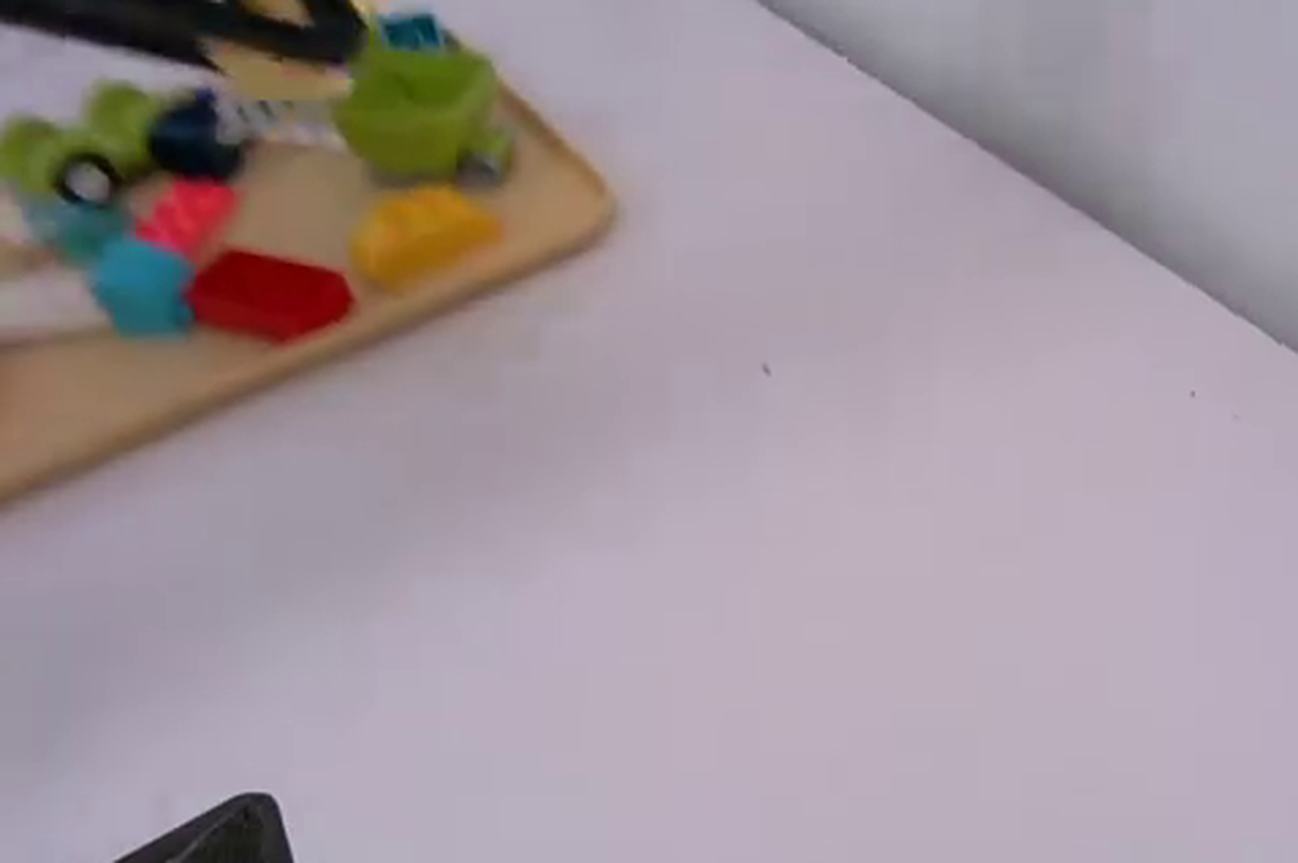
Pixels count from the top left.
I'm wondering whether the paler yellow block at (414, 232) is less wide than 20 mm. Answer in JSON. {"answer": false}
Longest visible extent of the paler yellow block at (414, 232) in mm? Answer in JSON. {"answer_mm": 60}
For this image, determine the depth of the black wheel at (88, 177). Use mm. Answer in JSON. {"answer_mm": 530}
